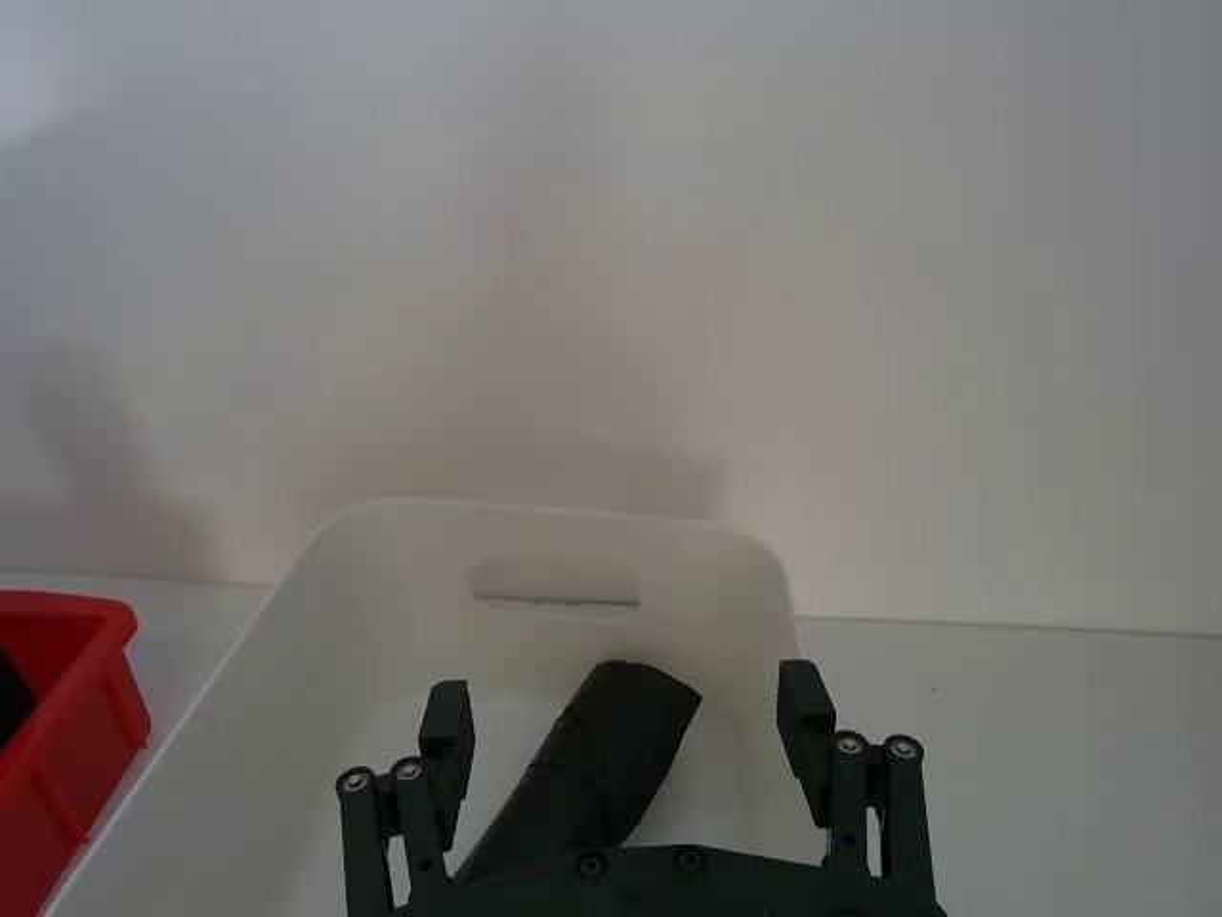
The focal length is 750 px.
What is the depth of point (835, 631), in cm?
43.2
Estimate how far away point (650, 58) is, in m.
0.29
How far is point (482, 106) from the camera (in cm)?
30.3
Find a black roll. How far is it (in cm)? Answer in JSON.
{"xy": [587, 788], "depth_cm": 28.9}
